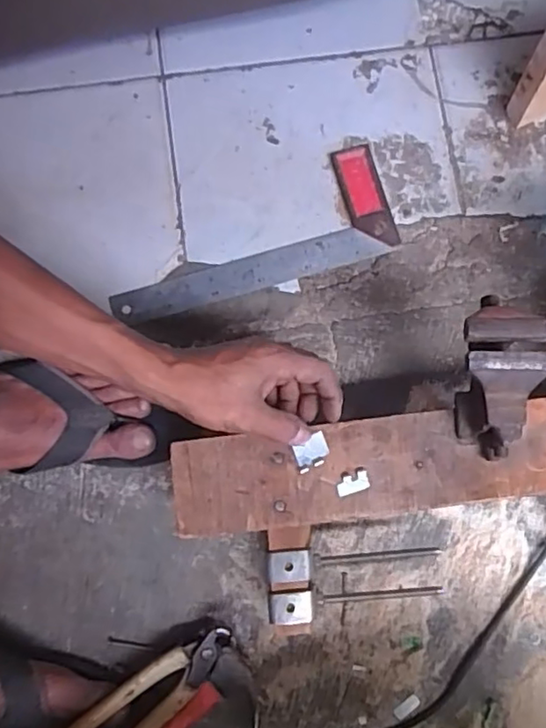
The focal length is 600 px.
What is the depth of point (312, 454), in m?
0.492
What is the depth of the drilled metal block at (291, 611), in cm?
49.9
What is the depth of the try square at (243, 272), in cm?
63.0
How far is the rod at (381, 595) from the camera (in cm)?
52.2
